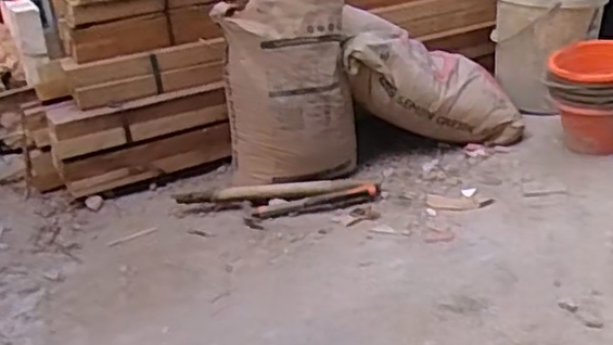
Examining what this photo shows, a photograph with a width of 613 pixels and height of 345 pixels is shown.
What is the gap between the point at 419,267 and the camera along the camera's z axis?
4.954ft

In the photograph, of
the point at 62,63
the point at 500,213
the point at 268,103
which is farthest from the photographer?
the point at 62,63

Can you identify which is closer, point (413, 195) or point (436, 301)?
point (436, 301)

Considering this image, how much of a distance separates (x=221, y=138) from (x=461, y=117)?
2.370 feet

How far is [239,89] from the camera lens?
6.304 feet

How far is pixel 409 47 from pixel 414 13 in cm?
42.2

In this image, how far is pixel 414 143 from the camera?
219.0 centimetres

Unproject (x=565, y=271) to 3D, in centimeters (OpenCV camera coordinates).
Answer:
(52.0, 19.9, 145.1)

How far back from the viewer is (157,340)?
1.401 meters

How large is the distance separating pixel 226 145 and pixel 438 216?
2.547 feet

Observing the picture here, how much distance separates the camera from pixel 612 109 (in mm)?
1865

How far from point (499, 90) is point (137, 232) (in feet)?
3.603

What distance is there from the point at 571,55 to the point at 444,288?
3.043 ft

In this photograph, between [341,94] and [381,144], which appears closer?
[341,94]

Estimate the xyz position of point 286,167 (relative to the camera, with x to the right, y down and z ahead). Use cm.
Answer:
(-5.2, -1.3, 197.0)

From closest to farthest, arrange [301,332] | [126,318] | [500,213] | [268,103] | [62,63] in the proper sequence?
1. [301,332]
2. [126,318]
3. [500,213]
4. [268,103]
5. [62,63]

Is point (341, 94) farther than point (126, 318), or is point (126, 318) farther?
point (341, 94)

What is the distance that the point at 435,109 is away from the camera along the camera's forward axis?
78.56 inches

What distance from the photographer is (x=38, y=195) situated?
2165 mm

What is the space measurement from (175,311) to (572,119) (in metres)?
1.232

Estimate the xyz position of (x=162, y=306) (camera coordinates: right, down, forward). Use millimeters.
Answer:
(-300, 279, 1543)

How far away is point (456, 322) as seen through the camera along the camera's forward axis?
1303 mm

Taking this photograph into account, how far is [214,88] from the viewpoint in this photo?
2175mm
